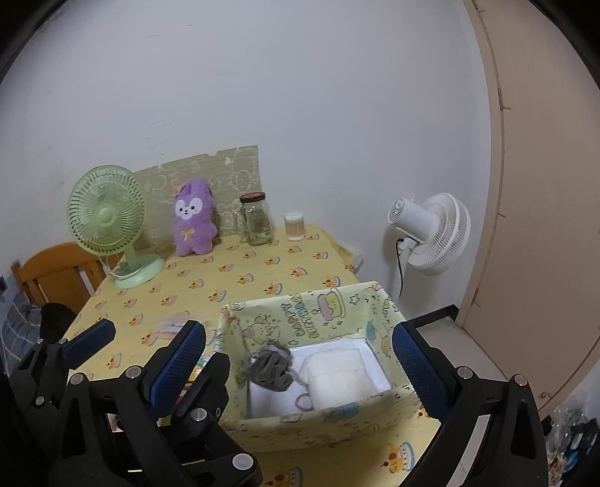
Tell me the distance between the camera and pixel (366, 301).
It's 29.1 centimetres away.
Can you see whether pixel (184, 177) or pixel (417, 191) is farther from the camera?
Pixel (417, 191).
Checking: how far is pixel (444, 344) from my camera right now?
Close to 107.5 centimetres.
Out of pixel (336, 215) and pixel (321, 415), which is closer in?
Pixel (321, 415) is in front.
Quick one: depth of pixel (147, 378)?
The depth is 6.2 centimetres.
Could you tell me how far apart pixel (444, 344) and pixel (184, 177) really are?
Just about 148.8 centimetres.
Can you estimate how far pixel (417, 191) is from pixel (321, 415)?
Around 88.6 centimetres.
